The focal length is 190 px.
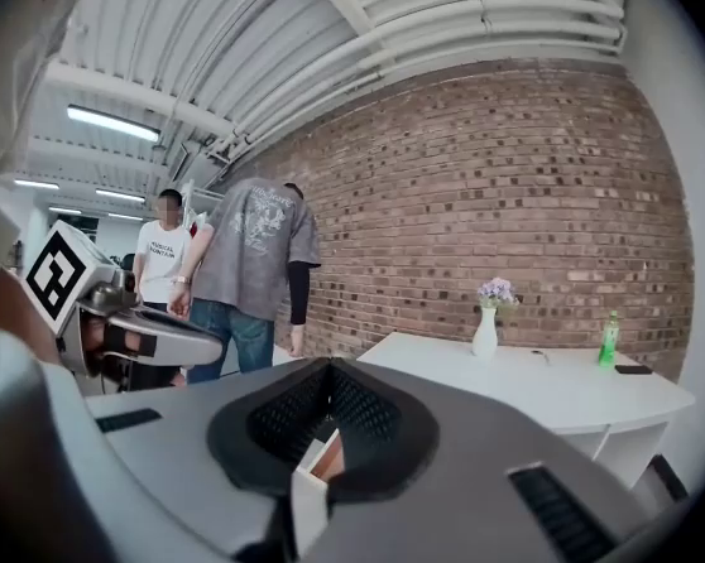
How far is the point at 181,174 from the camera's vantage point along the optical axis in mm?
2274

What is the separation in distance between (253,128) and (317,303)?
198.8cm

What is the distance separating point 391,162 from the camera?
3.602ft

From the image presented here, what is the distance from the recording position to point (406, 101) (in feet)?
3.320

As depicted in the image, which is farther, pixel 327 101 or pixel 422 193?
pixel 327 101

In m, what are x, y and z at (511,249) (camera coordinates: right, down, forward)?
(0.780, -0.143, 0.799)

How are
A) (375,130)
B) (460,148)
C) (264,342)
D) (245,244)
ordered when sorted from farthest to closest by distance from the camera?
(375,130) → (460,148) → (264,342) → (245,244)

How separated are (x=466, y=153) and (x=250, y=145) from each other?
215.1cm

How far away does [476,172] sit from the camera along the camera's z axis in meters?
0.852

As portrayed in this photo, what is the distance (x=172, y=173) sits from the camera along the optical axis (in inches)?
85.50

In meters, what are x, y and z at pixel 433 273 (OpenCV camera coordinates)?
(0.438, -0.040, 1.000)

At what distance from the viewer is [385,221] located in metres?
1.131

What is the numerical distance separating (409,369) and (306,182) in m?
1.543

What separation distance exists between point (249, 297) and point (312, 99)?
170.9 centimetres

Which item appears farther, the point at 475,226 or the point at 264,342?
the point at 475,226

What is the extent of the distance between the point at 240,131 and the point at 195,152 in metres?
1.115

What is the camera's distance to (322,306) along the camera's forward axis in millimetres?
1386

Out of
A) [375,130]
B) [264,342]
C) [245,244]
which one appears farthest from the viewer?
[375,130]

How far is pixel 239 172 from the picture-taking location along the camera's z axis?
2199mm

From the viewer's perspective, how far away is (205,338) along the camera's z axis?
13.7 centimetres

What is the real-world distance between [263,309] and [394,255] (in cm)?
76.9

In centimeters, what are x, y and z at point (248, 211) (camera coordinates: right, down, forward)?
(-40.9, -27.5, 65.9)

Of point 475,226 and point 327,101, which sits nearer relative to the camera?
point 475,226
